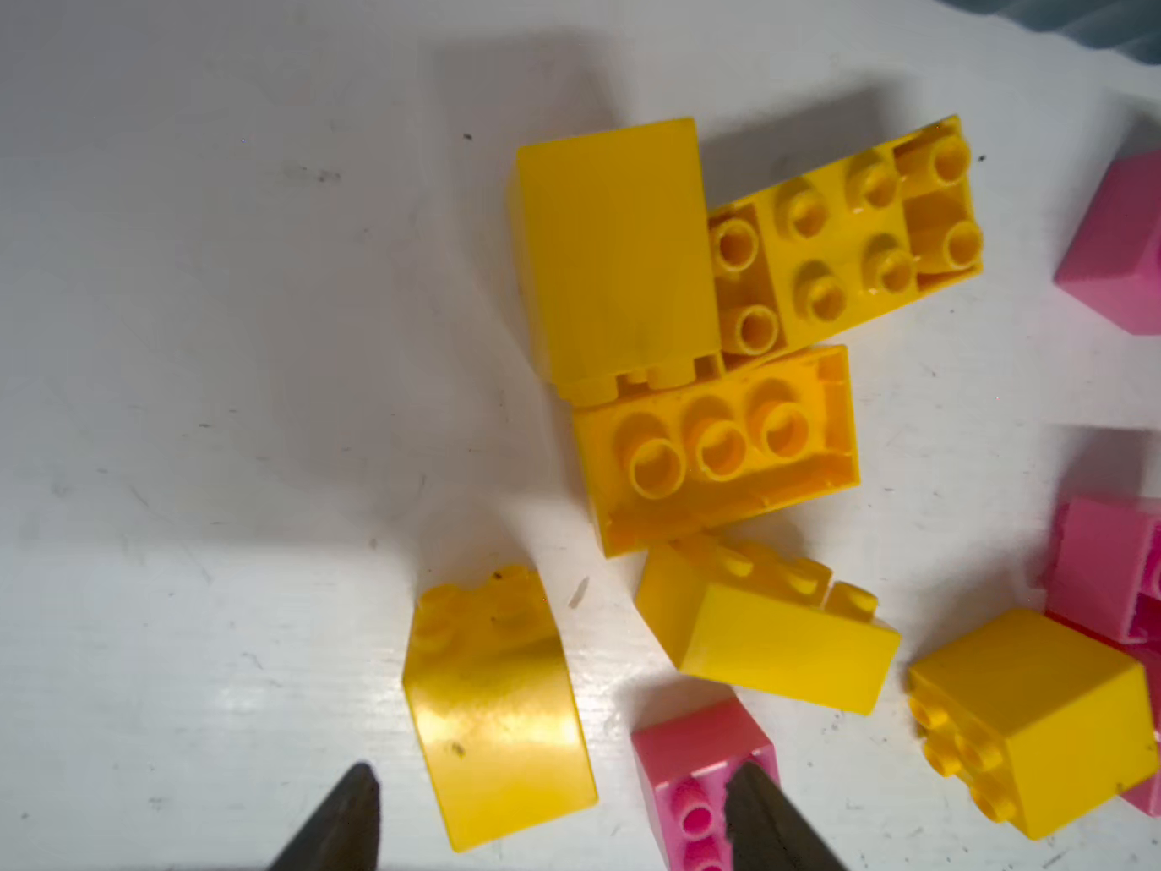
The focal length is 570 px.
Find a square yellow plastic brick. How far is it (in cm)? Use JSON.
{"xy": [488, 676], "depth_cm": 11.1}
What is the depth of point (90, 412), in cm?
12.0
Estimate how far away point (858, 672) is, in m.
0.125
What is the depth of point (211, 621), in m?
0.132
